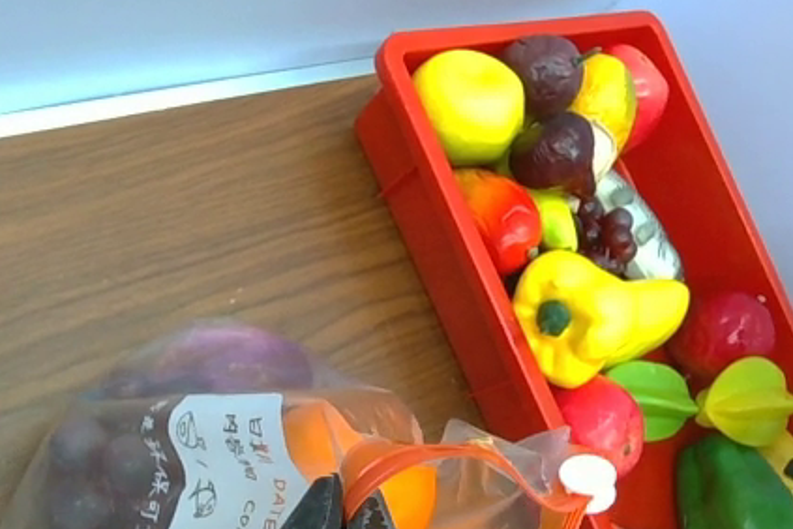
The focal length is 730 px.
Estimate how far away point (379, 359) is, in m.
0.47
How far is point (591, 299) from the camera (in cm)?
41.0
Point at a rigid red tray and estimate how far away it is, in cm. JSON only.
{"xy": [679, 171], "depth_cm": 59.3}
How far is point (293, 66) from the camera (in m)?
0.51
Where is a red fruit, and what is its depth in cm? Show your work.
Position in the image: (604, 417)
Opposite edges: (589, 382), (623, 473)
Size in pixels = sqrt((623 - 589)^2 + (473 - 382)^2) = 97 px
Real size ≈ 6.0 cm
Depth = focal length * real size / size in pixels = 730 * 6.0 / 97 = 45.2 cm
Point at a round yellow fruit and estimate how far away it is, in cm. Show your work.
Position in the image: (475, 102)
Opposite edges: (451, 51), (501, 156)
Size in pixels = sqrt((501 - 451)^2 + (156 - 51)^2) = 116 px
Real size ≈ 7.0 cm
Depth = focal length * real size / size in pixels = 730 * 7.0 / 116 = 44.1 cm
